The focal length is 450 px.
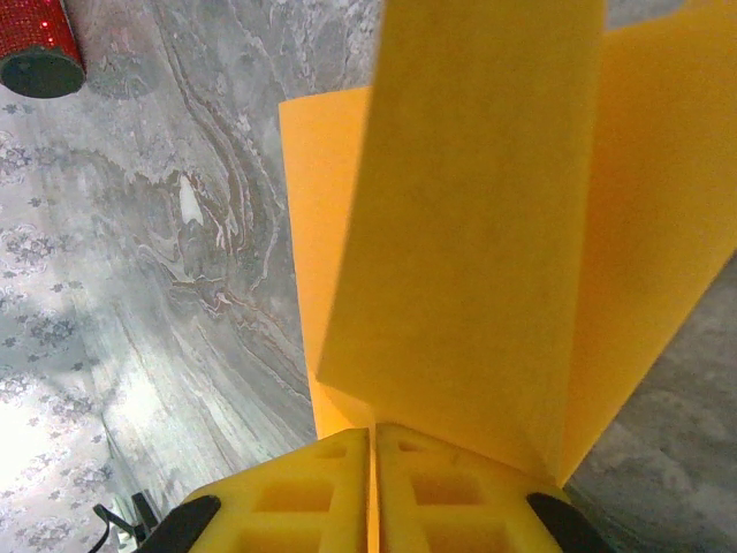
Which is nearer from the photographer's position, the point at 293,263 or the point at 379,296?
the point at 379,296

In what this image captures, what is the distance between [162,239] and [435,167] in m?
0.166

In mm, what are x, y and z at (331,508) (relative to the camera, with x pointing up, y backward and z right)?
(-32, -62, -5)

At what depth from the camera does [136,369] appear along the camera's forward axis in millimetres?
330

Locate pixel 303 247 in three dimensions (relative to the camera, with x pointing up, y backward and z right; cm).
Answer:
(0.7, -10.1, -1.5)

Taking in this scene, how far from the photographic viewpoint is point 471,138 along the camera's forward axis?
0.198 feet

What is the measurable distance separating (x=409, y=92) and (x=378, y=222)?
0.021 meters

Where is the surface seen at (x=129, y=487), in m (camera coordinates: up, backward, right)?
(-0.271, -0.573, -0.310)

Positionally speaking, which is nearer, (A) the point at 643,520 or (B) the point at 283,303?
(A) the point at 643,520

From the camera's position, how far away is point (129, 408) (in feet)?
1.335

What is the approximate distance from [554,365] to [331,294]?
0.047 m

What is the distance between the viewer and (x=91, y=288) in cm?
42.3

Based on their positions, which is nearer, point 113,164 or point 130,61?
point 130,61

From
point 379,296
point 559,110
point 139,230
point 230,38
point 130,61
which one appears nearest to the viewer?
point 559,110

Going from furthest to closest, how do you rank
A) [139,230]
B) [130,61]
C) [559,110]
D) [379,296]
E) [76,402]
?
[76,402] > [139,230] > [130,61] > [379,296] > [559,110]

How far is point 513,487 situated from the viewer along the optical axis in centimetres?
6.5

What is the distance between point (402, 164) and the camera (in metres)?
0.070

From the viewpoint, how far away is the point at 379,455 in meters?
0.077

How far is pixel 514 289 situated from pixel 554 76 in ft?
0.088

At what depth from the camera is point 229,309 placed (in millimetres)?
154

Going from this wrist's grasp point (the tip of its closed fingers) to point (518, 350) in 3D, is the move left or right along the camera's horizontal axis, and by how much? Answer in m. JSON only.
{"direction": "right", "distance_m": 0.020}

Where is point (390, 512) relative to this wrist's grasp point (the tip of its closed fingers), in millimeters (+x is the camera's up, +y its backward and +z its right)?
(4, 33, 2)

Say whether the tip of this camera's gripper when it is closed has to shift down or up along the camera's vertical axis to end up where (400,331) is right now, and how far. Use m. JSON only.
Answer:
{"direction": "up", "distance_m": 0.026}

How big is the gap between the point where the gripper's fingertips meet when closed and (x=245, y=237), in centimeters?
7.1

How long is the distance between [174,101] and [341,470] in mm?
134

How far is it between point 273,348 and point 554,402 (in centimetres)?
8.9

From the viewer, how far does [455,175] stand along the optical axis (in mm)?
63
